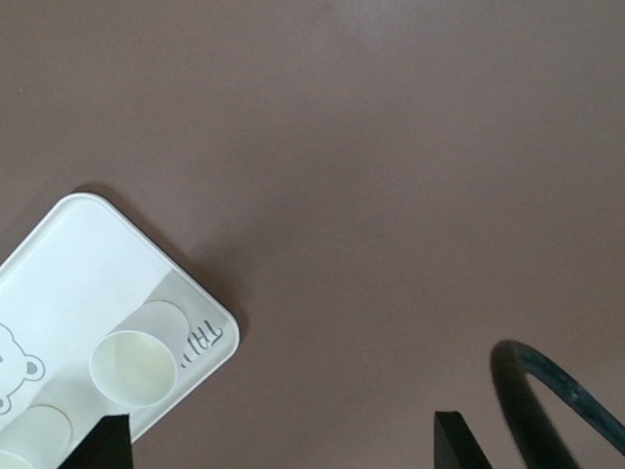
point x=17, y=96/point x=171, y=419 closer to camera	point x=17, y=96
point x=524, y=109–point x=65, y=335 distance	49.4 centimeters
sensor-to-point x=446, y=367 distance	52.5 centimeters
distance point x=609, y=93 to point x=80, y=8	45.9 centimeters
deeper object, point x=609, y=93 vs point x=65, y=335	point x=65, y=335
